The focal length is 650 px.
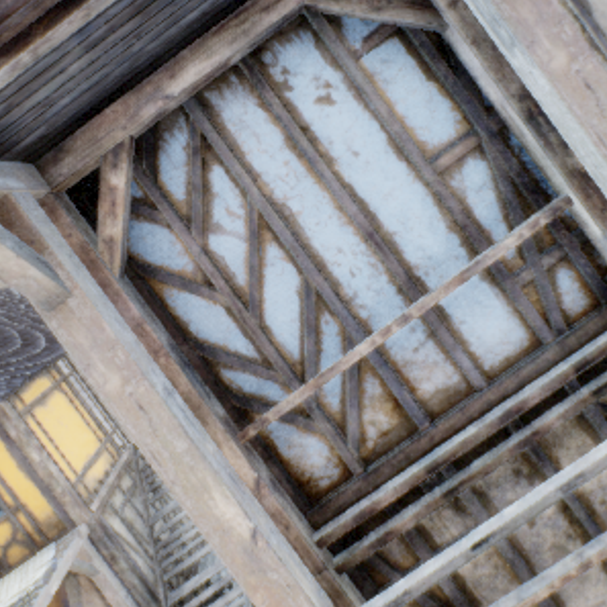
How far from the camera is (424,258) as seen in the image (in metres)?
4.30

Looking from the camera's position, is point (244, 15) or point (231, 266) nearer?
point (244, 15)

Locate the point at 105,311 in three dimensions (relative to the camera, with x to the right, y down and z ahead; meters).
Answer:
(-1.05, 0.03, 3.39)

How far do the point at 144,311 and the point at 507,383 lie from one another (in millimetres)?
2365

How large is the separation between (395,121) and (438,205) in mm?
608

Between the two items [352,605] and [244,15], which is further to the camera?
[352,605]

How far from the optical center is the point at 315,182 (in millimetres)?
4190

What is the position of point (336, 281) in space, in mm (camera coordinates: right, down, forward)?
(197, -172, 4309)

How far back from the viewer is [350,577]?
462 cm

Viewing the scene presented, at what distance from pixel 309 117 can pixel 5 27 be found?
2237 millimetres

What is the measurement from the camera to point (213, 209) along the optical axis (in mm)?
4198

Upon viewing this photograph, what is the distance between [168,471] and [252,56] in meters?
2.54

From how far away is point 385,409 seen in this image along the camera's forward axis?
176 inches

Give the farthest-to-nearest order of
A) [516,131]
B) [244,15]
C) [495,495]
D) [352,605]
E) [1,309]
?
[1,309] → [495,495] → [352,605] → [516,131] → [244,15]

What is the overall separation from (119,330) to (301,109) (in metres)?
1.82

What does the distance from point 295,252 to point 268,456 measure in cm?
136

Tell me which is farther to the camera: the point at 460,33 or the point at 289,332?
the point at 289,332

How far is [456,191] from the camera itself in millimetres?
4229

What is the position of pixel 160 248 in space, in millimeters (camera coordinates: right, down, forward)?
(-954, -382, 4232)

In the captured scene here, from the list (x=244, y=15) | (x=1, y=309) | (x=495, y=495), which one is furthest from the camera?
(x=1, y=309)

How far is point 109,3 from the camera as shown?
2.40 metres

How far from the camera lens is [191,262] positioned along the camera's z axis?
4255 mm

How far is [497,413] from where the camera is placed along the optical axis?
4214mm
